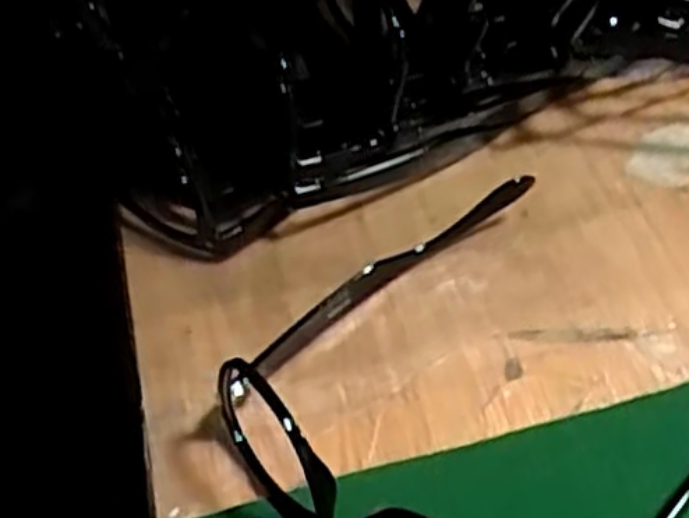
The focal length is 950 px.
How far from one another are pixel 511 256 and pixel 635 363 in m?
0.07

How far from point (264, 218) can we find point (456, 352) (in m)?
0.10

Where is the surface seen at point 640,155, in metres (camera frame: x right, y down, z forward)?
(0.130, -0.046, 0.411)

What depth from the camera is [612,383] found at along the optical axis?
335mm

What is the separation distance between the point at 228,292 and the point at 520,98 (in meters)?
0.15

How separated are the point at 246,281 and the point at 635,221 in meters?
0.16

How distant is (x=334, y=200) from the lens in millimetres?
399

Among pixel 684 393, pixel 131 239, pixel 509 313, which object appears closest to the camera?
pixel 684 393

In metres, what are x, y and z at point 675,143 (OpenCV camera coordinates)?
(0.146, -0.051, 0.412)

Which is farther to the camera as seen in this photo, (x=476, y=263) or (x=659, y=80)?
(x=659, y=80)

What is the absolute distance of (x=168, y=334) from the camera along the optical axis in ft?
1.25

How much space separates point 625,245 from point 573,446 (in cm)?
9.4

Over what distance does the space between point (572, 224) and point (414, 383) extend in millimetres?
100

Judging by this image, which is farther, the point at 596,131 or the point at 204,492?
the point at 596,131

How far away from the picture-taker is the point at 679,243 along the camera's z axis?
0.37 metres

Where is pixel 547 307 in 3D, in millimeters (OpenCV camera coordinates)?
(79, 19, 364)

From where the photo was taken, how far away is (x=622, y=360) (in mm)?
340

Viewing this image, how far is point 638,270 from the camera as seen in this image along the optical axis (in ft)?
1.21

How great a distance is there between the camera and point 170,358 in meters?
0.38

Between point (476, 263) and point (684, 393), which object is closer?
point (684, 393)

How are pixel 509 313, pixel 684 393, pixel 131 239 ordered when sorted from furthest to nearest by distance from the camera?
pixel 131 239, pixel 509 313, pixel 684 393

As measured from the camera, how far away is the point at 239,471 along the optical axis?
0.33m

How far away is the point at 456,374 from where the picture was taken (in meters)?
0.35
